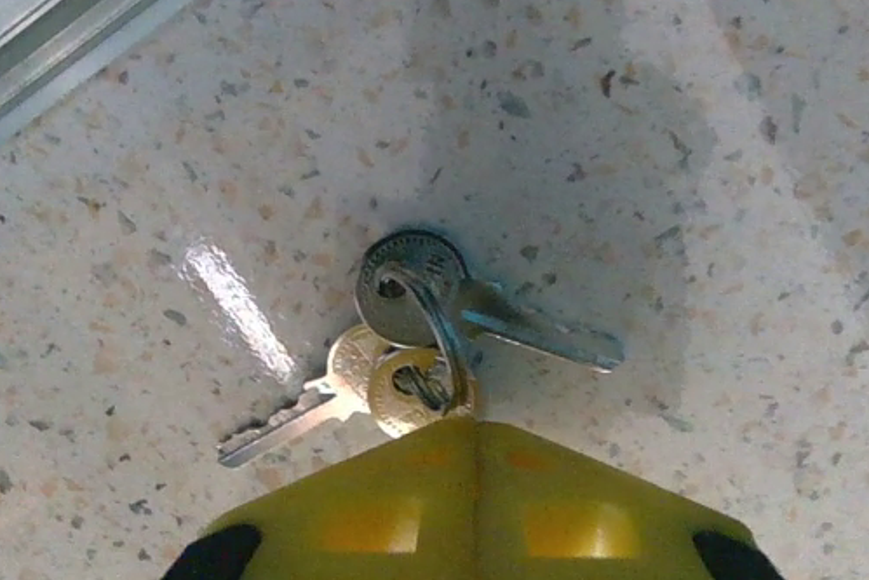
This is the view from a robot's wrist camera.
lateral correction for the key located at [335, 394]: left
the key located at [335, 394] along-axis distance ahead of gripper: 1.2cm
